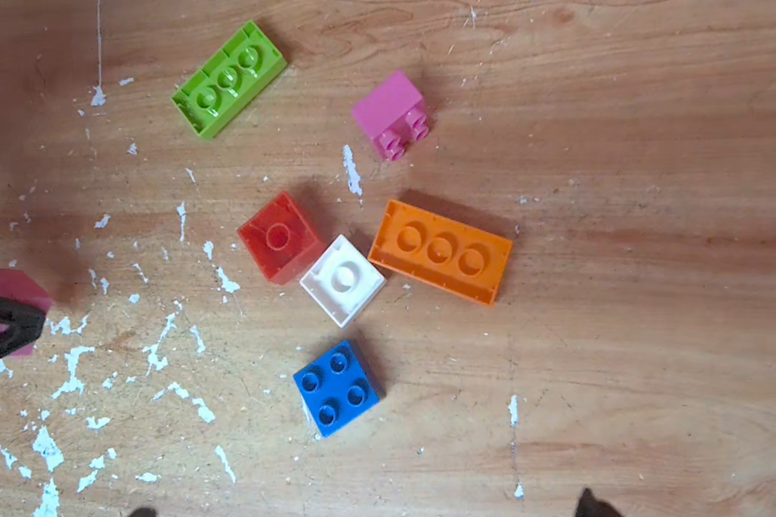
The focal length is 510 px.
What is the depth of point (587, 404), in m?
0.236
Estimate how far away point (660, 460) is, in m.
0.226
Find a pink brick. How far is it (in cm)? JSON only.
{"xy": [388, 114], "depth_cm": 24.6}
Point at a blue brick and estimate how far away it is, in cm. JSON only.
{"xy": [333, 381], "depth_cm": 24.3}
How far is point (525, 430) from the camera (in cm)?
23.9
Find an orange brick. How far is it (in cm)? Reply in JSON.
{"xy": [428, 246], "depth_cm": 25.0}
